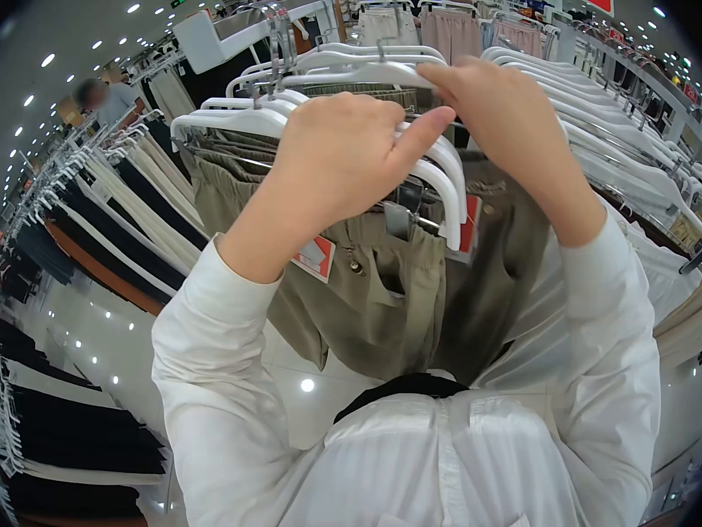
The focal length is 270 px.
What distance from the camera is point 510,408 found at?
0.688ft

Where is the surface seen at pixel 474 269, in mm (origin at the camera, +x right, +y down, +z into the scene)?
(160, 6, 322)

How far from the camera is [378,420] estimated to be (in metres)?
0.236

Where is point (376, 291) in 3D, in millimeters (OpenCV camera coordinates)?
(29, 31, 298)

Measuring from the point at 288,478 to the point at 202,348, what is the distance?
14.0 cm

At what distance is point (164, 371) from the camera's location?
19.6cm

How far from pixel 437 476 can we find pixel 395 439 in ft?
0.195

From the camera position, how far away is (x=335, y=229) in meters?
0.235

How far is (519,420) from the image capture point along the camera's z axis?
19.2cm

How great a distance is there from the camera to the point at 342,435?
23.2 centimetres

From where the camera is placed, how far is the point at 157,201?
109.2cm

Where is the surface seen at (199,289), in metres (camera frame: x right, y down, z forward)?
(-0.114, 0.019, 0.180)

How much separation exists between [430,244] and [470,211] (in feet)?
0.368

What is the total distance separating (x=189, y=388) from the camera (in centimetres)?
19.1

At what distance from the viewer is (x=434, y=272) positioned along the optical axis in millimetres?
229
